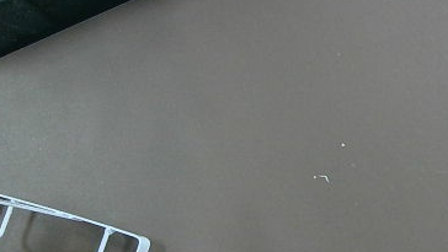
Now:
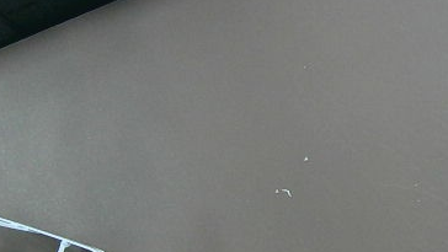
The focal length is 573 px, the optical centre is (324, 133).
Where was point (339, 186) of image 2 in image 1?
[376, 171]
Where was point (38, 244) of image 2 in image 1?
[82, 231]
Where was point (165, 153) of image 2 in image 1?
[203, 141]
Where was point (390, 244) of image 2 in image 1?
[429, 227]
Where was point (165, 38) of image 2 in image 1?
[199, 28]
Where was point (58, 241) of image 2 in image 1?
[102, 228]
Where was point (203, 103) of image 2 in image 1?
[239, 92]
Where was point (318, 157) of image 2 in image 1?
[354, 143]
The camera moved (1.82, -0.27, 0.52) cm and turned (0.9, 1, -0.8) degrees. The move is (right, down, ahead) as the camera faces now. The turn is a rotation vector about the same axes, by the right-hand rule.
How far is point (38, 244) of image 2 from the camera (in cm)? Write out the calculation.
Same point in image 1: (82, 231)
Lens distortion: small
Corrected for the turn = (82, 231) rotated by (-0.9, -1, 0.8) degrees = (68, 238)
Disparity in x = 68 - 38 = 30 px
Pixels from centre = 68 - 324 = -256 px
Depth = (focal length × move right - pixels from centre × move ahead) / disparity = (573 × 1.82 - (-256) × 0.52) / 30 = (1042.86 - (-133.12)) / 30 = 1175.98 / 30 = 39.2 cm
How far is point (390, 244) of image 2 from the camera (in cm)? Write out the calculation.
Same point in image 1: (429, 227)
Lens distortion: small
Corrected for the turn = (429, 227) rotated by (-0.9, -1, 0.8) degrees = (418, 237)
Disparity in x = 418 - 390 = 28 px
Pixels from centre = 418 - 324 = 94 px
Depth = (focal length × move right - pixels from centre × move ahead) / disparity = (573 × 1.82 - 94 × 0.52) / 28 = (1042.86 - 48.88) / 28 = 993.98 / 28 = 35.5 cm
